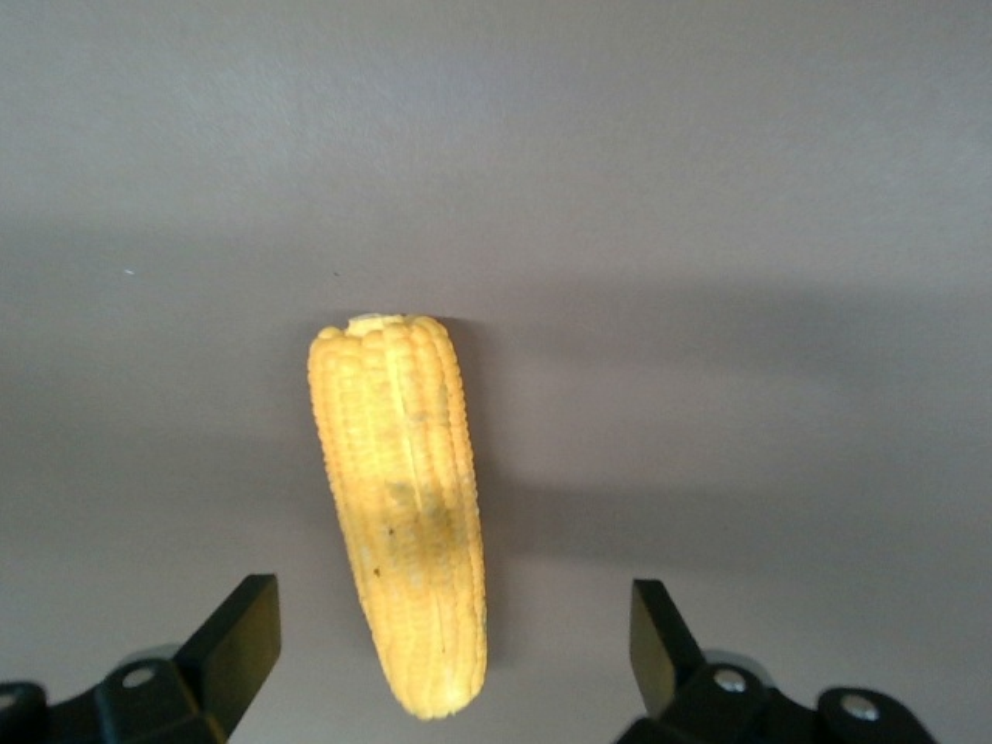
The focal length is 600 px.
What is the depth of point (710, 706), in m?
0.10
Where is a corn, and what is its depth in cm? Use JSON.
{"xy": [388, 394], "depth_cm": 18.7}
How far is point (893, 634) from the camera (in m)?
0.25
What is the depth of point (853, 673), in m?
0.26
